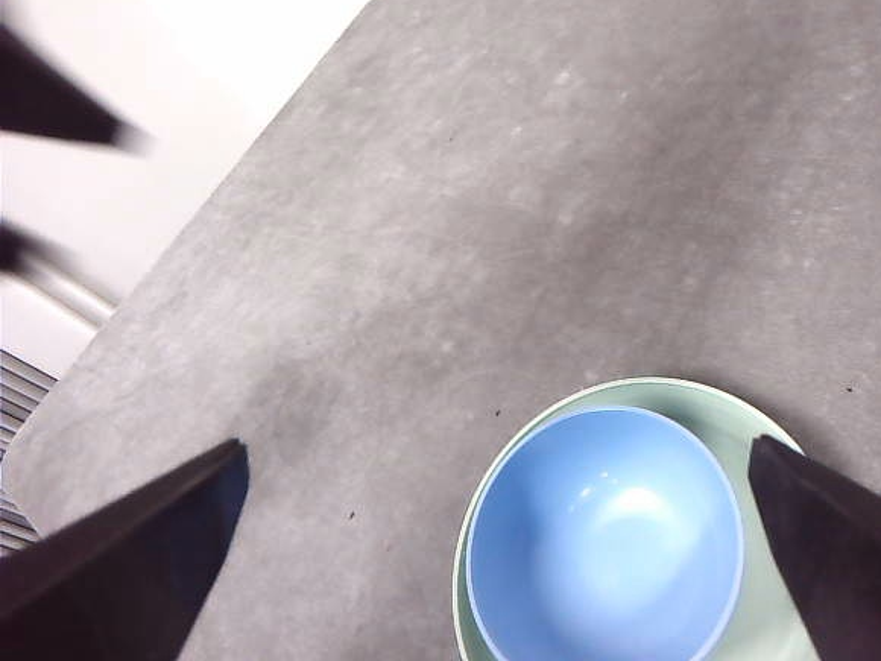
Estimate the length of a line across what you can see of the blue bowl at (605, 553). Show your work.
Actual size: about 13.5 cm
Edges: (470, 534), (742, 534)
Size in the image = 742 - 470 = 272 px
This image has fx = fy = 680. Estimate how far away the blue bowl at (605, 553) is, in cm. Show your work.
Distance = focal length * actual size / size in the image = 680 * 13.5 / 272 = 33.8 cm
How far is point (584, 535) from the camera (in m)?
0.381
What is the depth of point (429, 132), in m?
0.706
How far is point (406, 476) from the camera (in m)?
0.464
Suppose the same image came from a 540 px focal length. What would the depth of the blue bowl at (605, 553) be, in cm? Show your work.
Distance = focal length * actual size / size in the image = 540 * 13.5 / 272 = 26.8 cm
